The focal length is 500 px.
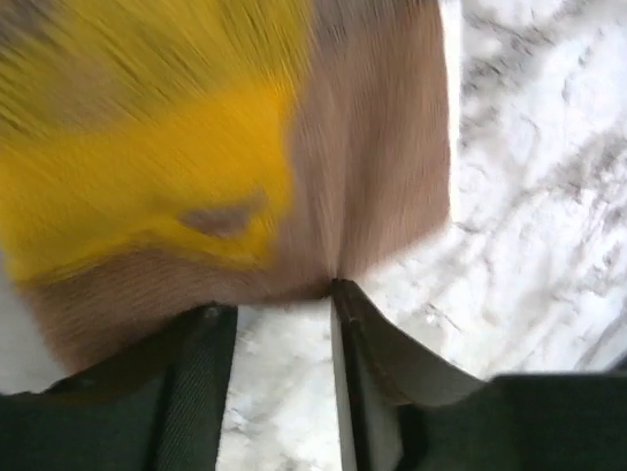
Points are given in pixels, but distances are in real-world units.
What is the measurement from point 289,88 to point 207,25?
2.8cm

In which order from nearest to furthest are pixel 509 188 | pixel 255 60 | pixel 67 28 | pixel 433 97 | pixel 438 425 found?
pixel 438 425 < pixel 67 28 < pixel 255 60 < pixel 433 97 < pixel 509 188

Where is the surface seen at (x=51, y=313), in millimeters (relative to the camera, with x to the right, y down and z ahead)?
(-60, 18, 113)

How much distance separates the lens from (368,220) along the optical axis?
0.544ft

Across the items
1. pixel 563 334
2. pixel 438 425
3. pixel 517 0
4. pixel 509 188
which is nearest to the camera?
pixel 438 425

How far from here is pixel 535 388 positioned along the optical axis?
0.03 meters

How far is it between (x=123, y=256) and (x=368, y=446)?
0.232ft

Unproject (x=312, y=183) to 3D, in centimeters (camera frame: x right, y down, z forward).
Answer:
(0.0, -1.5, 14.7)

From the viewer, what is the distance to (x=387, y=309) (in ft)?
0.68

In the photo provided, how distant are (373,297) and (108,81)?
130 millimetres

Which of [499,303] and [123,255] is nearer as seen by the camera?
[123,255]

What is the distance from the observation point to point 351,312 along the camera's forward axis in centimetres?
11.4

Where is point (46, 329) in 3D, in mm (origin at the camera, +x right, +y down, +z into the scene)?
(-63, 22, 116)

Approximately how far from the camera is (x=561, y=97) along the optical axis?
9.70 inches

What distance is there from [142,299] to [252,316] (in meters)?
0.05

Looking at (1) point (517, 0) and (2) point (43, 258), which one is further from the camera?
(1) point (517, 0)

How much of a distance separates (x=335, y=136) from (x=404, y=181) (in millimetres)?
35

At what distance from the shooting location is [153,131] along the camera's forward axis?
11.2 centimetres

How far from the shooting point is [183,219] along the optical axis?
0.12 metres

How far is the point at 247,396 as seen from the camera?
0.17 meters

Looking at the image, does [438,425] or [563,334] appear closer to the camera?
[438,425]

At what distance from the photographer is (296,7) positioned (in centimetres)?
12.9

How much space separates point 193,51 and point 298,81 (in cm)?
3.2
